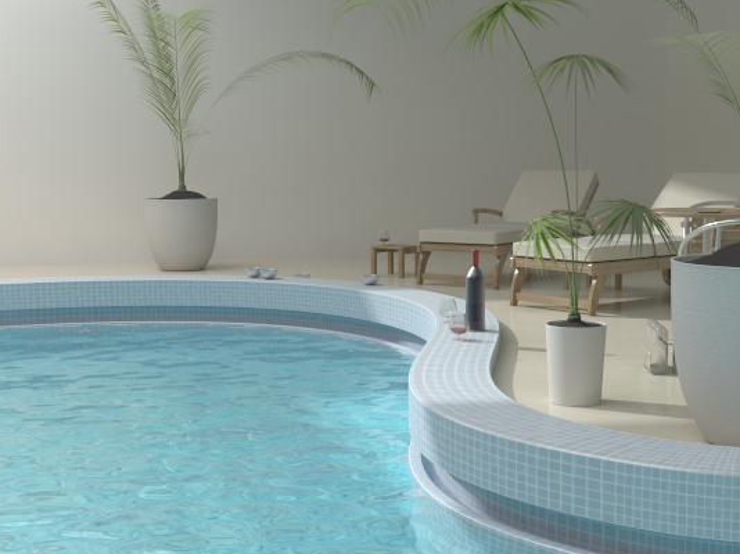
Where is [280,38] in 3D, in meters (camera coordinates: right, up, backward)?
(-0.88, 2.35, -12.09)

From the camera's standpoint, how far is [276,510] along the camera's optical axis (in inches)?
175

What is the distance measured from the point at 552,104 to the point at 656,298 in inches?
187

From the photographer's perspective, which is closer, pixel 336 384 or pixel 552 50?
pixel 336 384

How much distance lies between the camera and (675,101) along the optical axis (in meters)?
13.2

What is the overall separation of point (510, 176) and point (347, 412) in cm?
716

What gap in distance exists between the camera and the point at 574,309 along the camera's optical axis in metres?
5.03

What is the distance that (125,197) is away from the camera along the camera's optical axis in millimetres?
11798

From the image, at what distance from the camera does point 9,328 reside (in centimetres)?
919

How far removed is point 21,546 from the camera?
4.04 m

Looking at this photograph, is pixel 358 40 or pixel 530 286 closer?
pixel 530 286

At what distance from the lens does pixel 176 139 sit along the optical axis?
1103 centimetres

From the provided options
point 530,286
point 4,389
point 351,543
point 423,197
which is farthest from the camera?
point 423,197

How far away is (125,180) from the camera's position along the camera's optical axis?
1179 cm

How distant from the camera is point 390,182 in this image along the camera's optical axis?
12.5m

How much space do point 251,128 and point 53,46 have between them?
6.63 ft

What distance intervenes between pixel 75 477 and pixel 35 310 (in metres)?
4.76

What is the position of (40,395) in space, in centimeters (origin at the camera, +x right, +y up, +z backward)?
(-178, -64, -661)

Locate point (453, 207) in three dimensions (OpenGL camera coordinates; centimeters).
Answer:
(87, 72, -1276)

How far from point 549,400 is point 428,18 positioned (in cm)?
802

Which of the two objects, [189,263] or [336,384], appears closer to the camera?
[336,384]

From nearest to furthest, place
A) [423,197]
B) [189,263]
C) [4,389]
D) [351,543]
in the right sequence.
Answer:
[351,543], [4,389], [189,263], [423,197]

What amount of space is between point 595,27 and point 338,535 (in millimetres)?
9849
